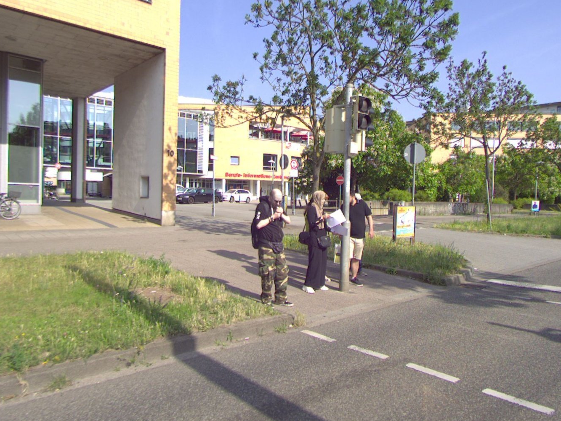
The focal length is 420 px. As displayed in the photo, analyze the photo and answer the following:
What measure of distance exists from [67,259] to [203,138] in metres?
49.6

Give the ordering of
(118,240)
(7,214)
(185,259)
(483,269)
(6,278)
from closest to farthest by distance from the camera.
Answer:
(6,278) < (185,259) < (483,269) < (118,240) < (7,214)

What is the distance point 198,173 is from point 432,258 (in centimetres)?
4916

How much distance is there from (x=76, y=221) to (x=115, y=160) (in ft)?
16.4

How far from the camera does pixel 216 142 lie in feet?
186

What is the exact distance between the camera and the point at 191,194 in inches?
1428

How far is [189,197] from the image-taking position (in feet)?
118

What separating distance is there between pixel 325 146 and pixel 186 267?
353 centimetres

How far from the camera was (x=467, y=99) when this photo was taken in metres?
18.3

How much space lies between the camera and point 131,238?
11763 mm

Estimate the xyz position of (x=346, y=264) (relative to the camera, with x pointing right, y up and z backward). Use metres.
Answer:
(1.10, -0.87, -7.10)

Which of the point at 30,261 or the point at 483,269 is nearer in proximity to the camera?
the point at 30,261

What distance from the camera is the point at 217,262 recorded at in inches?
350

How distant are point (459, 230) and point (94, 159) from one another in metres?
41.4

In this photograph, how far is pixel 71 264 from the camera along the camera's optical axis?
7869 millimetres

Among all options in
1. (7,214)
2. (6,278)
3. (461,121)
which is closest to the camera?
(6,278)

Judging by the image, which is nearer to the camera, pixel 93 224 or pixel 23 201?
pixel 93 224

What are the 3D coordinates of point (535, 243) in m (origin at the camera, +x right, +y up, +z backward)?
(8.85, -1.10, -14.94)

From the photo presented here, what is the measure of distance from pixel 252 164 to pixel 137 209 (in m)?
41.1

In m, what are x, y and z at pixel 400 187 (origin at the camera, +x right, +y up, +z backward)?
(10.68, 1.97, -37.73)

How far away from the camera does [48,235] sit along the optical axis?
38.5ft

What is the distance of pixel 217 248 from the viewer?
35.0 ft

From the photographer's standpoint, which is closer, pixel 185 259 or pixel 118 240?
pixel 185 259
